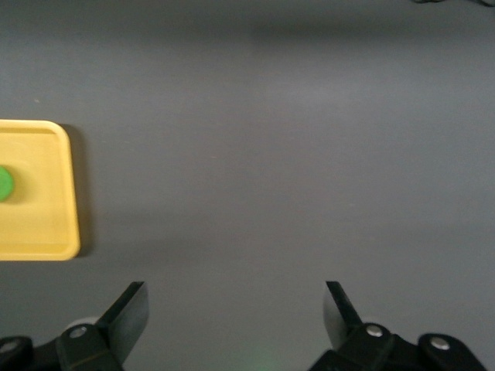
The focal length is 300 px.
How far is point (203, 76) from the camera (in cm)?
54.7
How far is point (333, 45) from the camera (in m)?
0.55
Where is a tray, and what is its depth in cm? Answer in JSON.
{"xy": [39, 193], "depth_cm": 57.4}
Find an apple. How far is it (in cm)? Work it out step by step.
Position in the image: (5, 183)
Endpoints: (6, 170), (6, 198)
Size in pixels = 198 - 170 = 28 px
Physical size ≈ 5.3 cm
Distance = focal length * physical size / size in pixels = 300 * 5.3 / 28 = 56.8 cm
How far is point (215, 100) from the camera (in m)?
0.56
